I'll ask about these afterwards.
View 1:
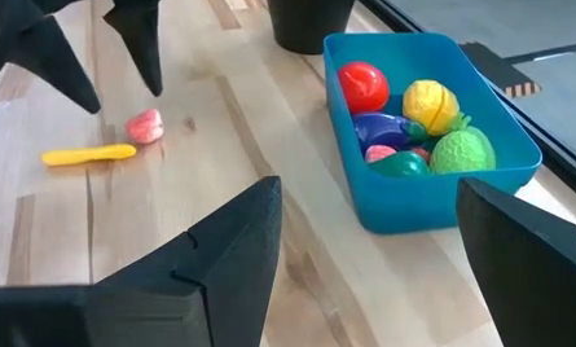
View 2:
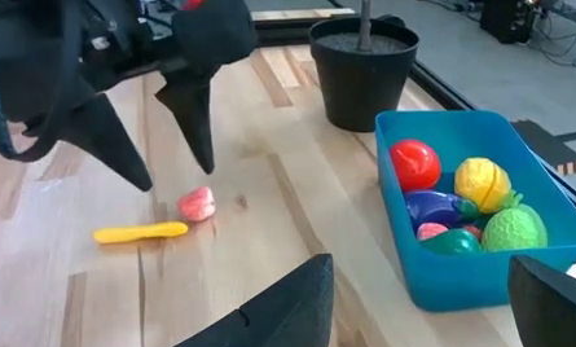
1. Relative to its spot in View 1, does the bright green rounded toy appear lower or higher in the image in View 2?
Lower.
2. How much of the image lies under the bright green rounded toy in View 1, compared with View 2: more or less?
More.
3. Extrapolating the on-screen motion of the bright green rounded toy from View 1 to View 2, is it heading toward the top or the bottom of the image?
The bottom.
